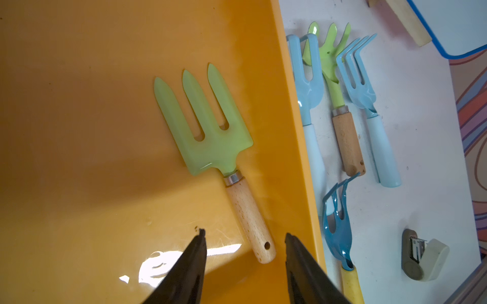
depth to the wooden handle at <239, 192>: 16.3 cm
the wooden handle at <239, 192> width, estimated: 2.1 cm
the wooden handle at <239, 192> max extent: 7.9 cm
